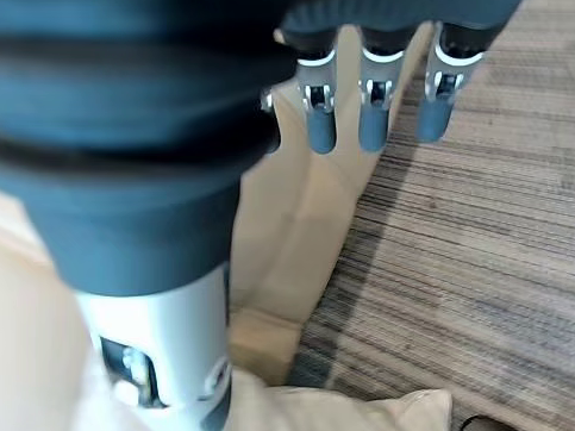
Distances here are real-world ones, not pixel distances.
Based on this photo, what's the distance between point column 108, row 22 and point column 457, row 423? Tell me briefly.
Straight line: 52.6 centimeters.
Depth comparison between point column 392, row 61 and point column 108, row 22: which is farther? Tell me briefly.
Point column 392, row 61.
delta depth point column 457, row 423 vs point column 85, row 212? Tell me briefly.
37.4 centimeters more distance.
Which is closer to the camera if you compare point column 60, row 41 and point column 214, row 253? Answer in a sentence.
It's point column 60, row 41.
